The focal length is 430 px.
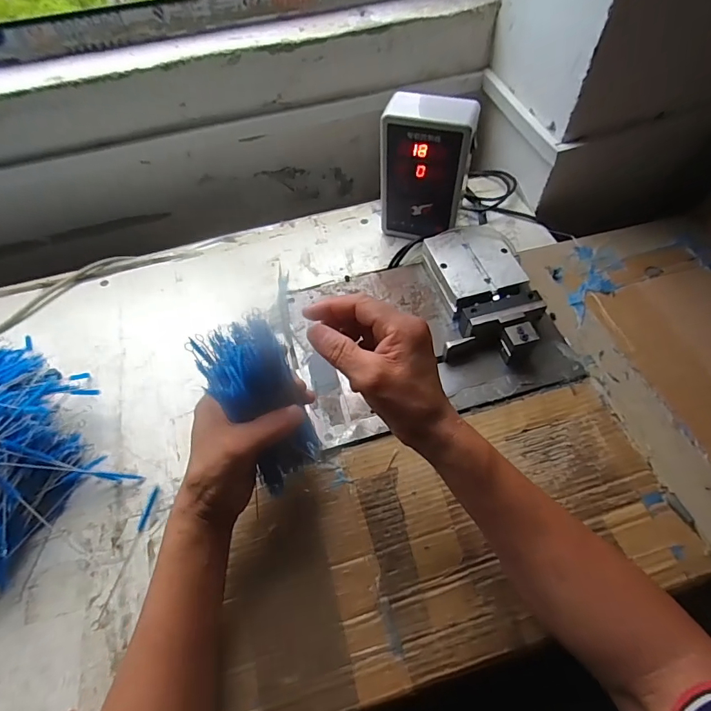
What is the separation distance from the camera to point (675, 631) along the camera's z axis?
290 millimetres

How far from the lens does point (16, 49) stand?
0.547 meters

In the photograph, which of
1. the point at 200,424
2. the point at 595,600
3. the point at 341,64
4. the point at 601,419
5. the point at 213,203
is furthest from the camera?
the point at 213,203

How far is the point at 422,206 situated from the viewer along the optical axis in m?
0.591

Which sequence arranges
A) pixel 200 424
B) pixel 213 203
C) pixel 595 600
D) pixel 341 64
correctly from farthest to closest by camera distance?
pixel 213 203 → pixel 341 64 → pixel 200 424 → pixel 595 600

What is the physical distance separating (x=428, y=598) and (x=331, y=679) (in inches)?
4.01

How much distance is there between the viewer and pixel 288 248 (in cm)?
64.4

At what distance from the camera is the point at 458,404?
0.478 m

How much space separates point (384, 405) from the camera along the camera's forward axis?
12.25 inches

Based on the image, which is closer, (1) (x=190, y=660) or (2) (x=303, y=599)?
(1) (x=190, y=660)

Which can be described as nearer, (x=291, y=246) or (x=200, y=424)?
(x=200, y=424)

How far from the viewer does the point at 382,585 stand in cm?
38.7

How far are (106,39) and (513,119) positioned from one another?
0.574 m

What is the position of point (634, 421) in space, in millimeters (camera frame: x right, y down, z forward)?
(297, 70, 456)

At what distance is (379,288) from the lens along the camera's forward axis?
57.3 centimetres

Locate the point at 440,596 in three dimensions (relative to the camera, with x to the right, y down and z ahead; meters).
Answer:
(0.076, 0.214, 0.382)

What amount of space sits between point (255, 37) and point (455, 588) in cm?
70.8

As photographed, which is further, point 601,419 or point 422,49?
point 422,49

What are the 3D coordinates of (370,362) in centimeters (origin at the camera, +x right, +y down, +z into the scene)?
(1.1, 0.5, 30.7)

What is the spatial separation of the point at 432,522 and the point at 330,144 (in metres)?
0.602

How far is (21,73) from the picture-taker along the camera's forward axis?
1.820 ft

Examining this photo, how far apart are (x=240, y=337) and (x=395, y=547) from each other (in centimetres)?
24.2

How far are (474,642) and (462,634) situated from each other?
1.0 centimetres
